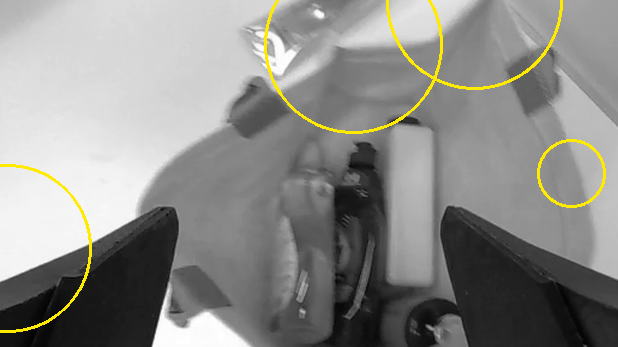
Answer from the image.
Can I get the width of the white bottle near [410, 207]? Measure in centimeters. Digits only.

4.5

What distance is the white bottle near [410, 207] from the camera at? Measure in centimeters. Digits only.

45.1

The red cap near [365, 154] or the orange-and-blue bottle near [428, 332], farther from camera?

red cap

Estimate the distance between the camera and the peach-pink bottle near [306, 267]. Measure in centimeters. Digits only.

42.0

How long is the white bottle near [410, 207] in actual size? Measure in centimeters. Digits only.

15.6

